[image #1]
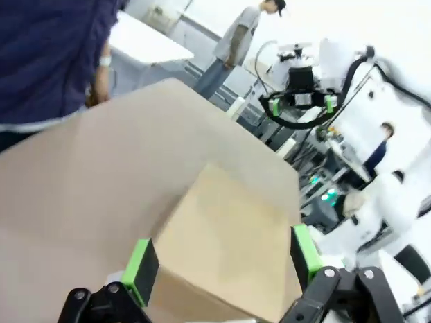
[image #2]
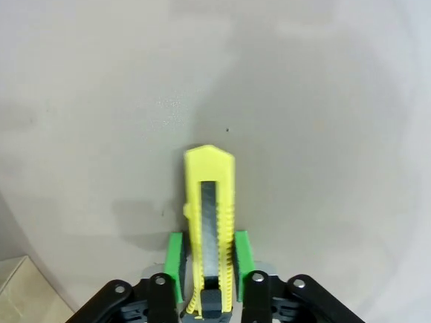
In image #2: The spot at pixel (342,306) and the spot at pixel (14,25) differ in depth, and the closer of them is the spot at pixel (342,306).
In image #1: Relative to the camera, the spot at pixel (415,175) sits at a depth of 64.7 cm.
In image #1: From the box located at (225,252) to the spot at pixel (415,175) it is 74.0 cm.
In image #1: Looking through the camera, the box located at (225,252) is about 31.0 cm away.
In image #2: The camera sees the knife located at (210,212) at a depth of 14.2 cm.
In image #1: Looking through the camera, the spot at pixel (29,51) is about 27.5 cm away.
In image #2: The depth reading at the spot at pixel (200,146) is 13.7 cm.
